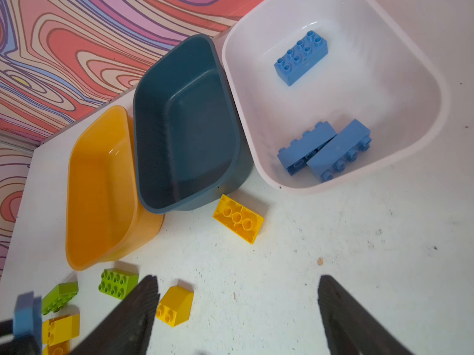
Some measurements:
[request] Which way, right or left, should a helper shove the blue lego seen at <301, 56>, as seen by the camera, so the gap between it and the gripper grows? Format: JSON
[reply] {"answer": "right"}
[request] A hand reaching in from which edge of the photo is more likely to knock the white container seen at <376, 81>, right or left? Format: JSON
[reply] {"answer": "right"}
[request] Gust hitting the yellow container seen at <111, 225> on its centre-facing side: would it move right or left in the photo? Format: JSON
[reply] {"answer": "left"}
